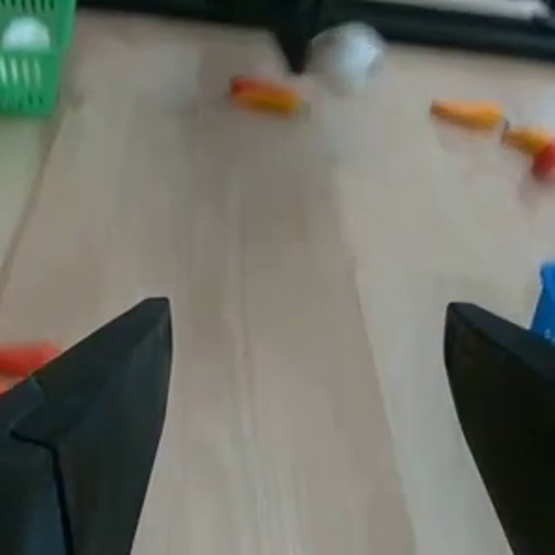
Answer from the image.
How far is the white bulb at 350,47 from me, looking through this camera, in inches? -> 15.7 inches from the camera.
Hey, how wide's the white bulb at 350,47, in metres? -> It's about 0.046 metres across.
